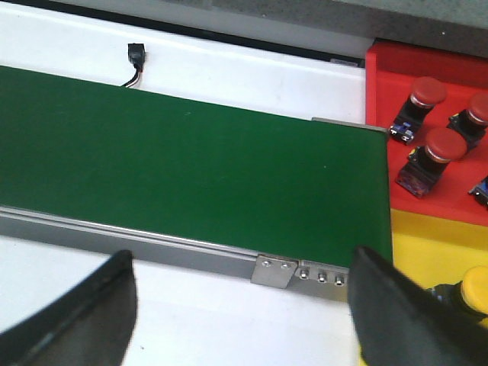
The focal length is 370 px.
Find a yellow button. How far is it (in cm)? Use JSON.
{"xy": [475, 282], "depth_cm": 28.9}
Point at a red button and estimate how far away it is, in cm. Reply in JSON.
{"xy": [429, 91], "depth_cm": 39.8}
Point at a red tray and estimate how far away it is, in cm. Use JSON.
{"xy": [393, 64], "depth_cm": 50.7}
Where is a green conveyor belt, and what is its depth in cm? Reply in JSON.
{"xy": [99, 152], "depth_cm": 33.9}
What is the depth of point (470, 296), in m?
0.285
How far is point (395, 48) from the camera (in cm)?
48.8
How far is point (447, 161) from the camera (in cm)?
36.5
